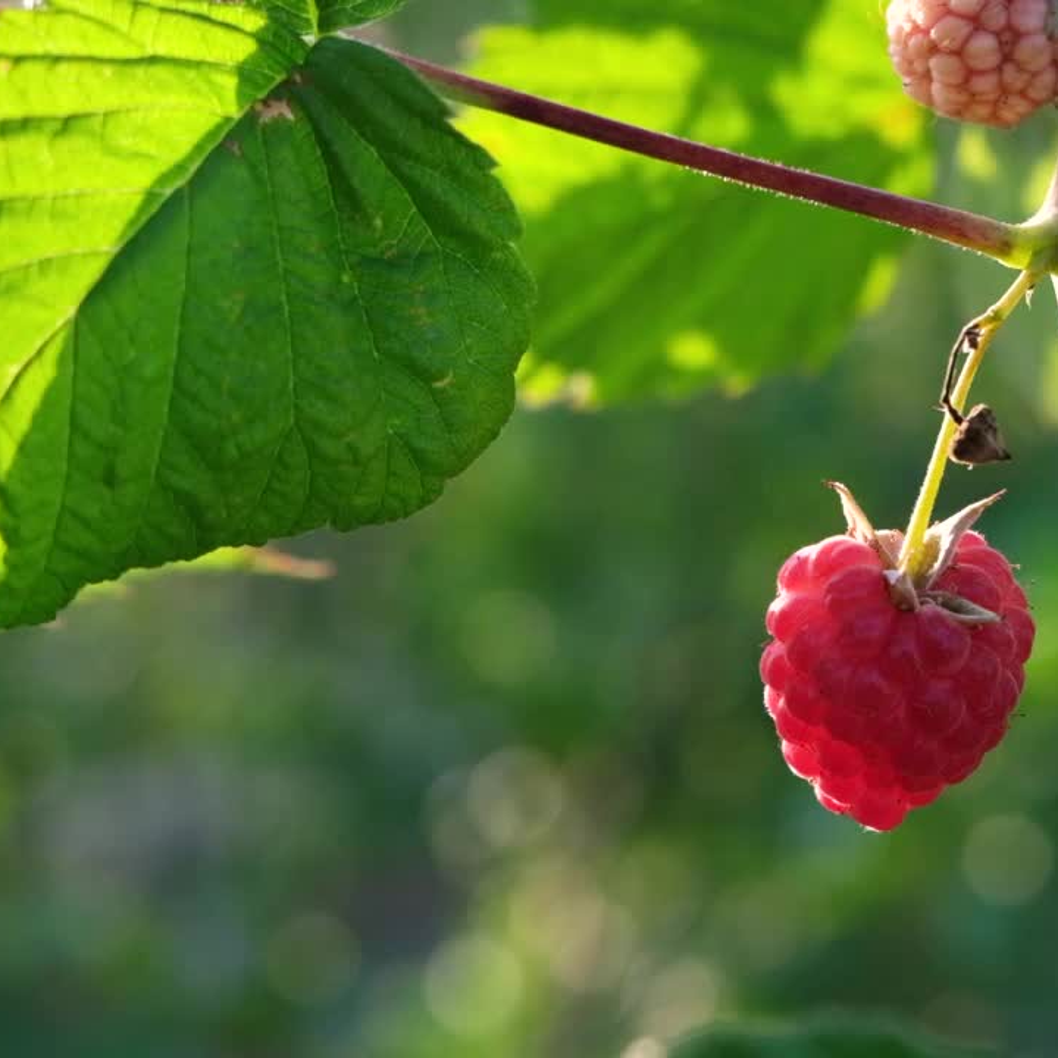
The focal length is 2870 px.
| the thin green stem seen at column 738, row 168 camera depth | 189 millimetres |
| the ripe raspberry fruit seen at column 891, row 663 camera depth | 208 millimetres |
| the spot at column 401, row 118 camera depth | 195 millimetres |
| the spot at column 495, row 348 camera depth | 196 millimetres |
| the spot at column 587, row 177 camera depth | 274 millimetres |
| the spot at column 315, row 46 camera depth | 195 millimetres |
